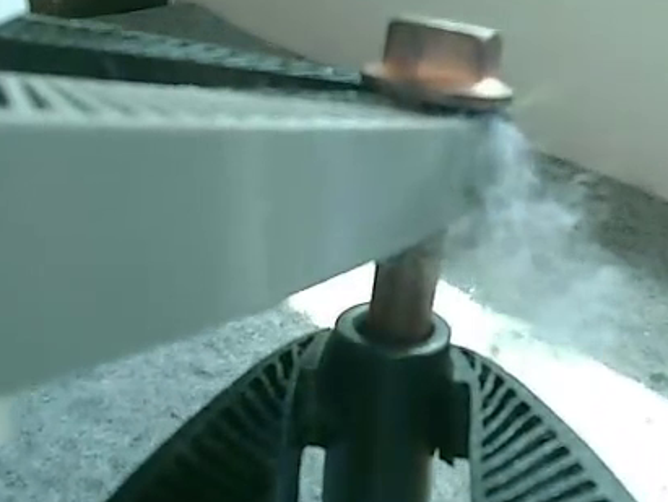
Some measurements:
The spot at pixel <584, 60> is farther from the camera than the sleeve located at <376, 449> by 35.3 cm.
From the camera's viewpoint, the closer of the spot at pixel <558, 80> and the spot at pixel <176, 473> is the spot at pixel <176, 473>.
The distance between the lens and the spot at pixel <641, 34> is 43.8 cm.
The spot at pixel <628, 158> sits 47.6 cm from the camera.
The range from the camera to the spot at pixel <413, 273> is 11.2 cm.
